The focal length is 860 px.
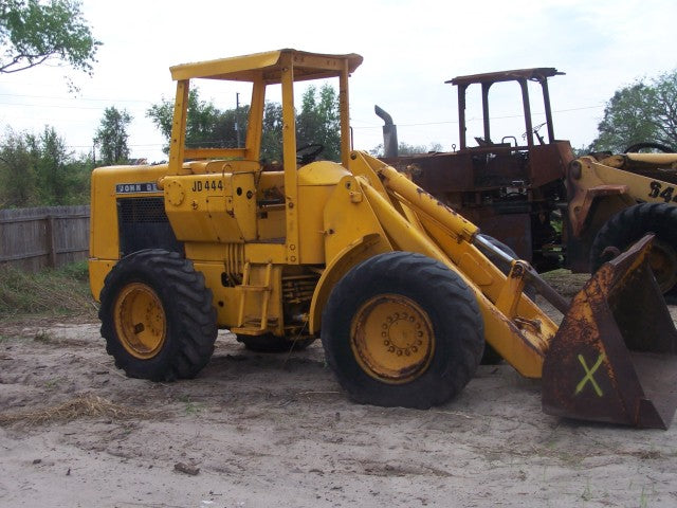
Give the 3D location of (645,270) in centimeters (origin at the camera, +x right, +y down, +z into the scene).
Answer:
(214, 11, 601)

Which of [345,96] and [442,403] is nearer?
[442,403]

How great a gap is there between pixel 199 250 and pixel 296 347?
58.5 inches

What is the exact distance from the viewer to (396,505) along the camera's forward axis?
4234 mm

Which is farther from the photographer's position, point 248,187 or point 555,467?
point 248,187

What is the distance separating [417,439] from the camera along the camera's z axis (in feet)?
17.1

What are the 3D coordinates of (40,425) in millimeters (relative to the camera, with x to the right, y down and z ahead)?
(-2018, 1165, 5859)

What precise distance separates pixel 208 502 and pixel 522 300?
3043mm

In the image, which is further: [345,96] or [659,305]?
[345,96]

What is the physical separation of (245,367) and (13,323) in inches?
189

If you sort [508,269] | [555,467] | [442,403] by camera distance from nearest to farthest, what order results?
[555,467] → [442,403] → [508,269]

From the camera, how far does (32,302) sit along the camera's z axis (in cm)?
1237

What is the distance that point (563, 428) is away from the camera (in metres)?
5.25

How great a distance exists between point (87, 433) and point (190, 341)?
1364mm

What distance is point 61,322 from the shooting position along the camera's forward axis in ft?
36.8

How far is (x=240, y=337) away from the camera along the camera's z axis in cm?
820

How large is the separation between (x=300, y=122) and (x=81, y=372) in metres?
3.17

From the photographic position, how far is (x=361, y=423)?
5602 millimetres

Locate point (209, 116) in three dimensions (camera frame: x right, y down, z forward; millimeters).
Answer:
(-3224, -3436, 21688)

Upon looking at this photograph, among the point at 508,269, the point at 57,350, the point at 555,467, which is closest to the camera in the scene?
the point at 555,467

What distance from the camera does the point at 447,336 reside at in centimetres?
561

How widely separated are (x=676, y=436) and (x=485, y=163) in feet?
23.8

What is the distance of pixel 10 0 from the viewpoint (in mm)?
19234
